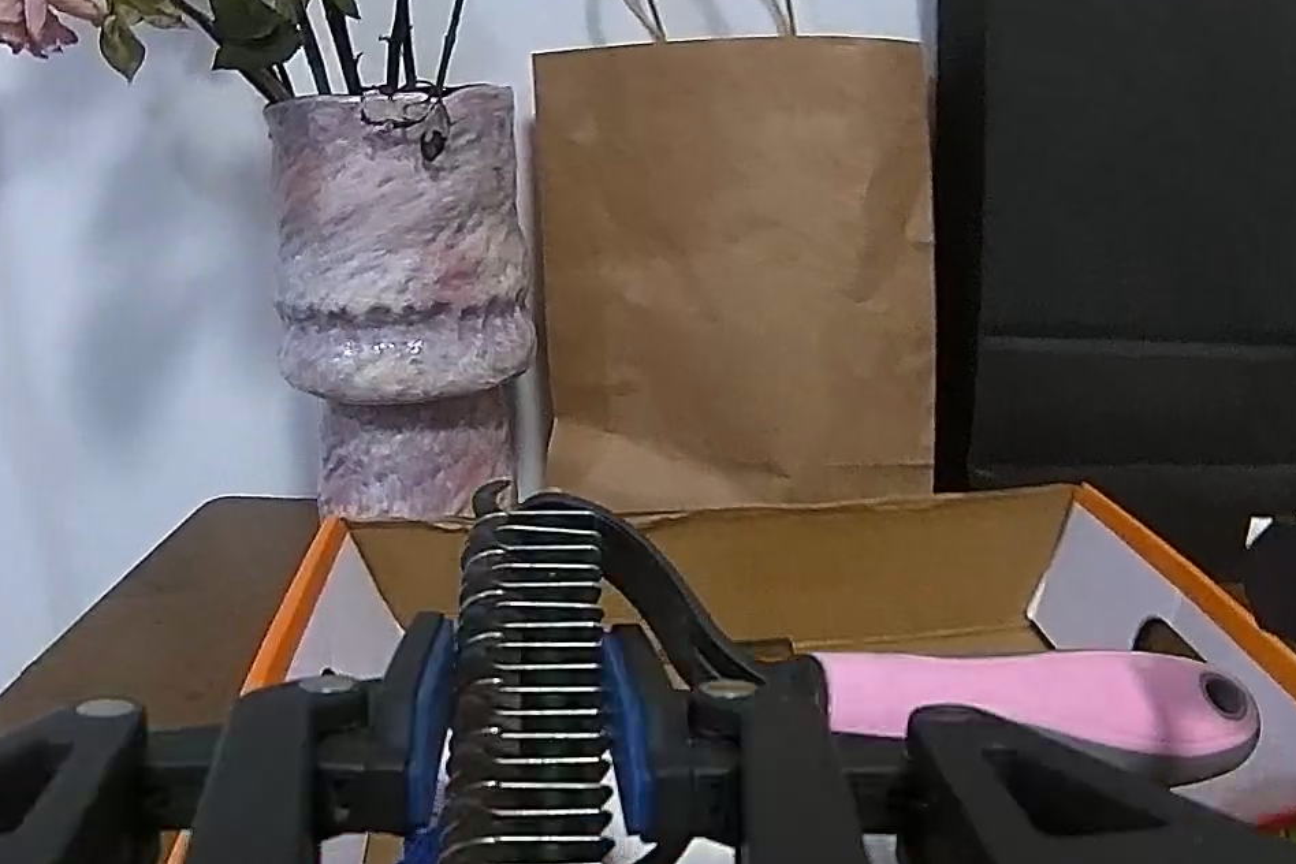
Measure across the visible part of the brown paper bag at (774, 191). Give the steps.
Actual span ≈ 20.4 cm
Edges: (539, 201), (930, 185)
Span in the image = sqrt((930 - 539)^2 + (201 - 185)^2) = 391 px
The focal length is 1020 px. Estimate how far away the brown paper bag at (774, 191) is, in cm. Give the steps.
Depth = focal length * actual span / span in the image = 1020 * 20.4 / 391 = 53.2 cm
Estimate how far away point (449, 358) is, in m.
0.482
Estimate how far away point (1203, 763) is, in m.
0.155
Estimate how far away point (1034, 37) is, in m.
0.410
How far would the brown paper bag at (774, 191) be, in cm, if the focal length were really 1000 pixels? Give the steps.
Depth = focal length * actual span / span in the image = 1000 * 20.4 / 391 = 52.2 cm
